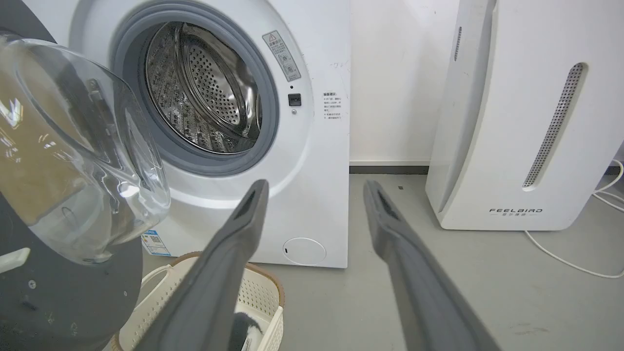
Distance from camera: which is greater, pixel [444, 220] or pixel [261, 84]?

Pixel [444, 220]

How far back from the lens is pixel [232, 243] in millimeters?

Approximately 78 mm

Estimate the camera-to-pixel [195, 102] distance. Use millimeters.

Approximately 805 mm

